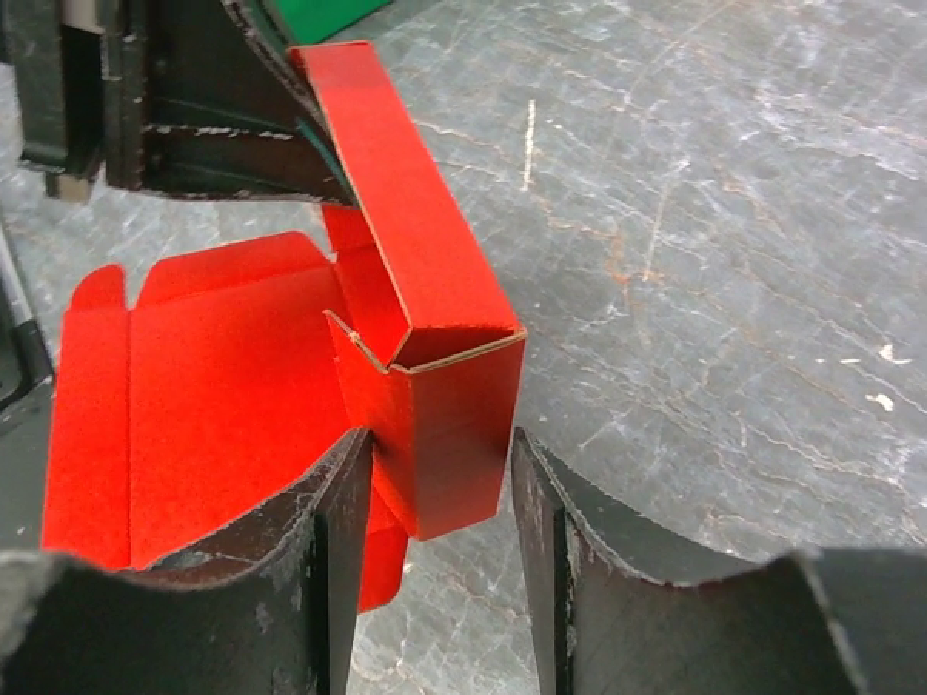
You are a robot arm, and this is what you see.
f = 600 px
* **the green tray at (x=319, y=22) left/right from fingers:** Left by 0.08 m.
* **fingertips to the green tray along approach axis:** 0.36 m.
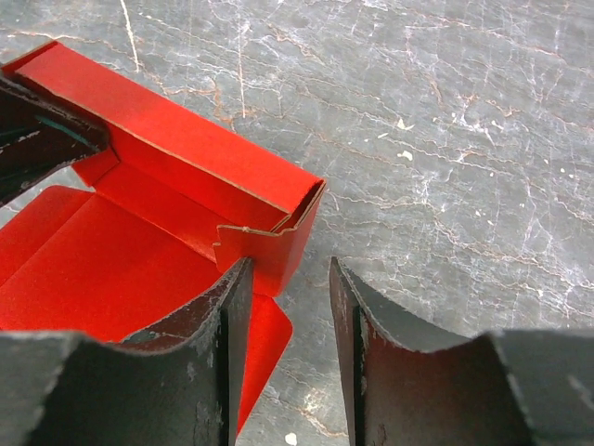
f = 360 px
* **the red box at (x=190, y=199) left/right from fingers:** Left by 0.05 m.
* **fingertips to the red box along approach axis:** 0.06 m.
